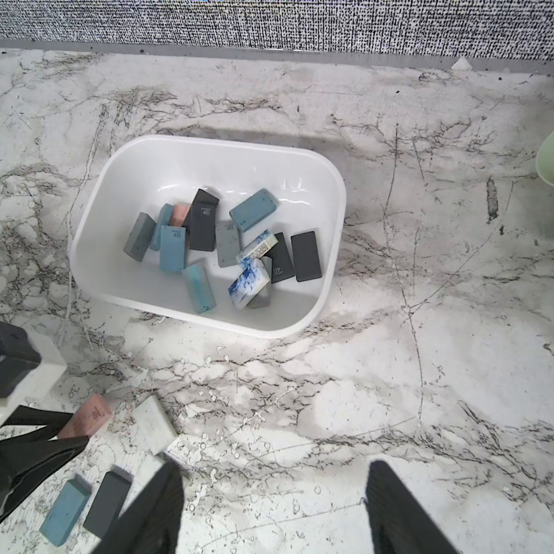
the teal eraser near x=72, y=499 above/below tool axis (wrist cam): 8 inches down
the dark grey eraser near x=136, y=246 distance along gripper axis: 11 inches
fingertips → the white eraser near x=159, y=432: 10 inches
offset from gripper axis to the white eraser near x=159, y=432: 4 inches to the left, then 6 inches down
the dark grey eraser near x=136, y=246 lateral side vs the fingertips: Left
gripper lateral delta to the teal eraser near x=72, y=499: 7 inches to the left
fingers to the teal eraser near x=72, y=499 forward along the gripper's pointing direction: 5 inches
